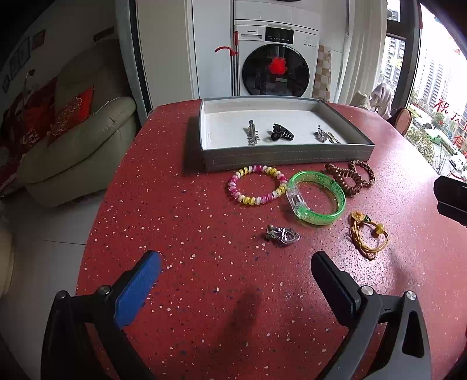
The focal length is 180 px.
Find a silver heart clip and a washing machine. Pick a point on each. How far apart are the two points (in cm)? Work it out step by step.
Silver heart clip: pixel (283, 235), depth: about 17.0 cm
Washing machine: pixel (276, 58), depth: about 92.2 cm
Difference in the image plane: about 101.5 cm
Depth difference = 92.2 - 17.0 = 75.2 cm
Distance = sqrt(difference in the image plane^2 + depth difference^2) = sqrt(101.5^2 + 75.2^2) = 126.3 cm
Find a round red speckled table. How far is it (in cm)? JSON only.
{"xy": [190, 219], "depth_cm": 19.1}
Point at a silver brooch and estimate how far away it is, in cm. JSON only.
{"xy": [322, 136], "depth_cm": 28.8}
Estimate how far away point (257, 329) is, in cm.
11.9
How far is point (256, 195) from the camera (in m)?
0.211
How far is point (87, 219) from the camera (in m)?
0.832
